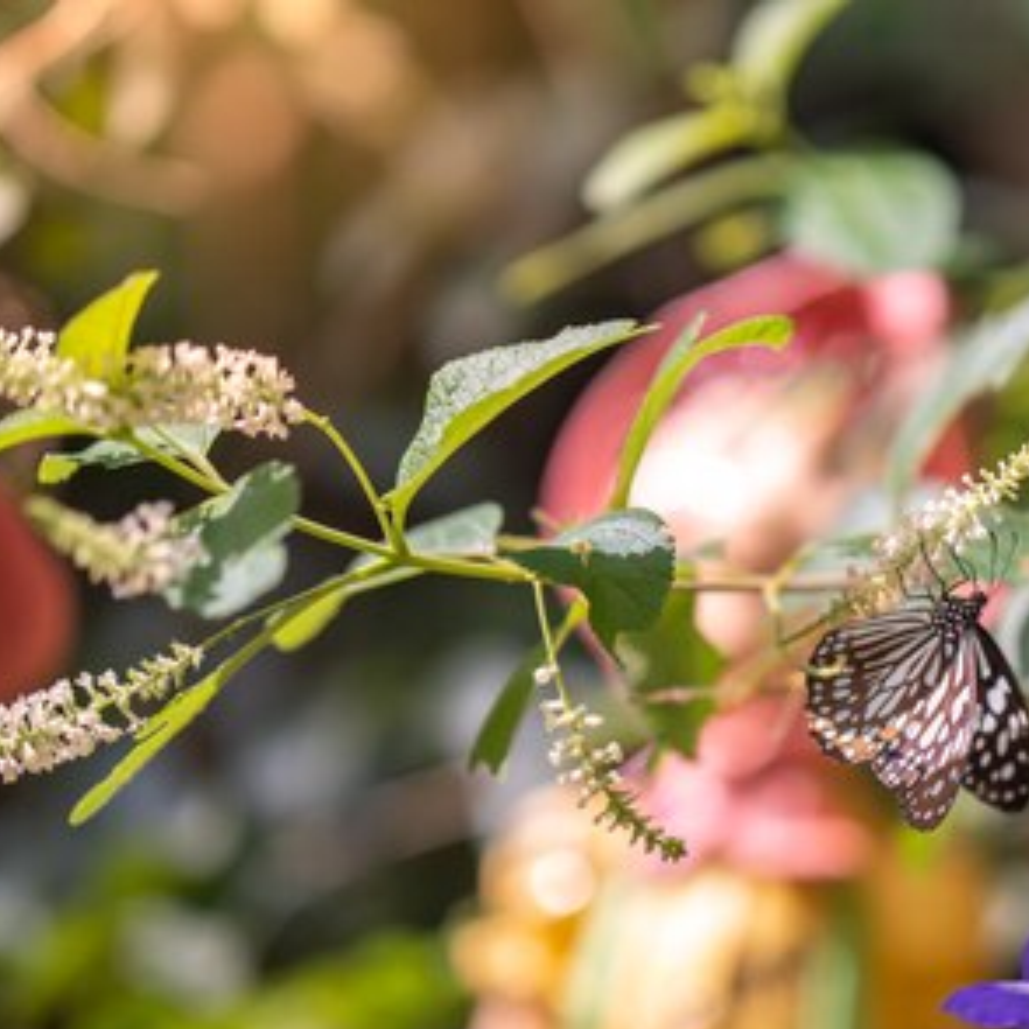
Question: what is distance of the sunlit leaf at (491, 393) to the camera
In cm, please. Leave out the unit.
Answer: 82.3

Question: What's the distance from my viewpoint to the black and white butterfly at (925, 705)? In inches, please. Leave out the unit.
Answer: 34.6

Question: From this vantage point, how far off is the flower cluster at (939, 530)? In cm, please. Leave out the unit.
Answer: 84.4

